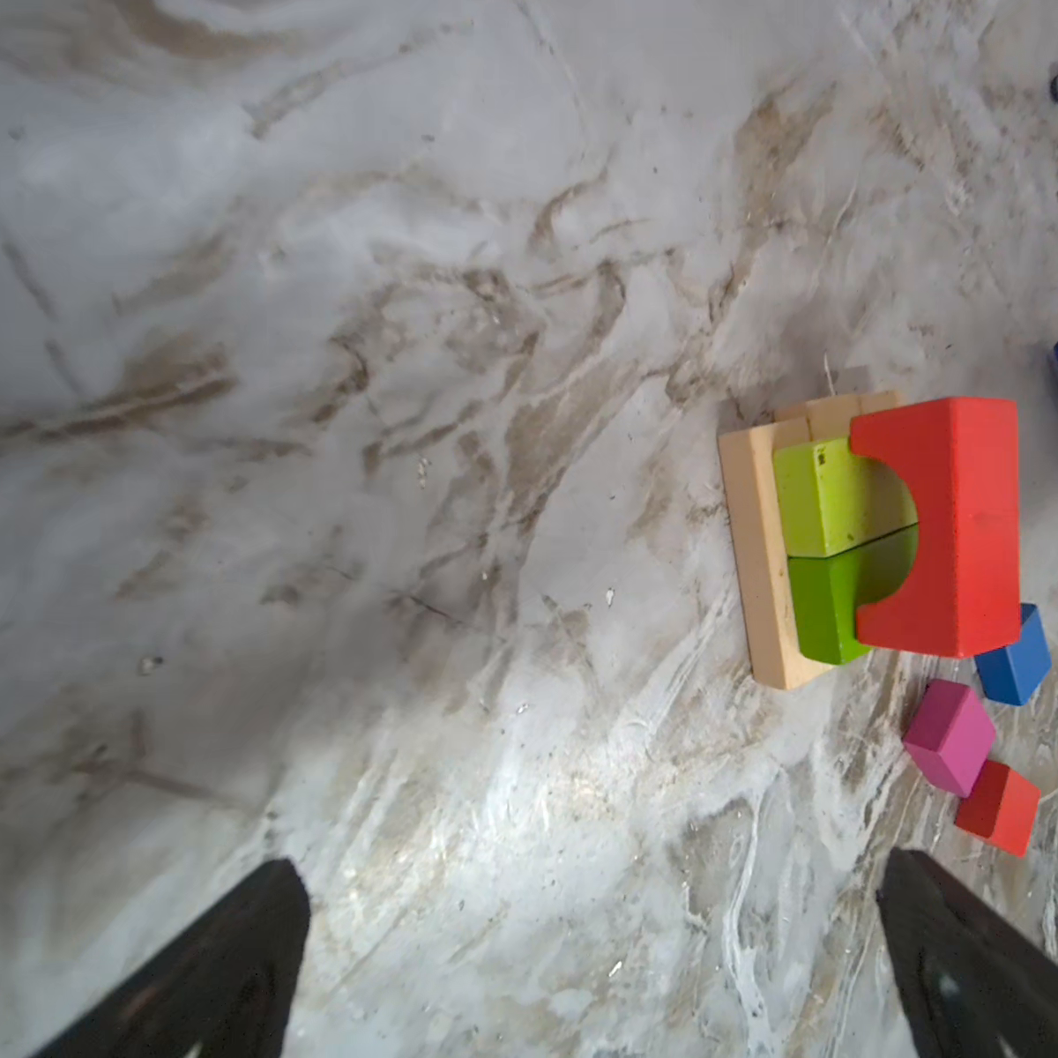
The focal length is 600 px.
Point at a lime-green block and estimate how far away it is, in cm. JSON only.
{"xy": [845, 501], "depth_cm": 16.8}
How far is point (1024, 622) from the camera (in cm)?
25.2
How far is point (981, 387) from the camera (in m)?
0.255
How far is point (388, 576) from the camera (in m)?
0.136
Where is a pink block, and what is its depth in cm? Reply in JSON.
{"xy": [951, 736], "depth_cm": 22.5}
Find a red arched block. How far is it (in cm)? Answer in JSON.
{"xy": [945, 446], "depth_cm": 14.3}
